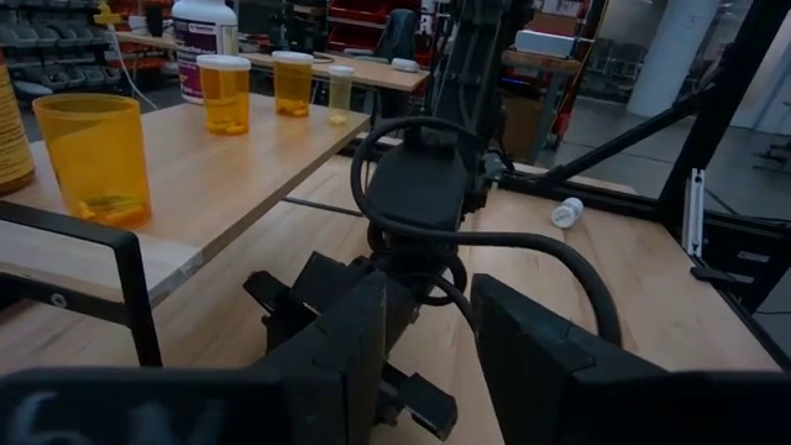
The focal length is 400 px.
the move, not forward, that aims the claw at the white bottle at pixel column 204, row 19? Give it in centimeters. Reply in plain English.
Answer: Just 21.4 cm to the left and 11.8 cm up.
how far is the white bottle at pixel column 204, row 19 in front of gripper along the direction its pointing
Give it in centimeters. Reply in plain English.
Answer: 36.6 cm.
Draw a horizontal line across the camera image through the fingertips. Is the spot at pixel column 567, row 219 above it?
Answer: Yes.
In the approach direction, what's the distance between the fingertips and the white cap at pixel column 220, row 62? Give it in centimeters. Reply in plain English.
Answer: Close to 27.7 cm.
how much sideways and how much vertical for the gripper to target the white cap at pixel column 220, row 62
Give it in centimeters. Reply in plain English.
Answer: Roughly 16.6 cm to the left and 7.2 cm up.
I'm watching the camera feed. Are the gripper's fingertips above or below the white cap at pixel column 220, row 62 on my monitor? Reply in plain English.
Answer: The gripper's fingertips appear below the white cap at pixel column 220, row 62 in the image.
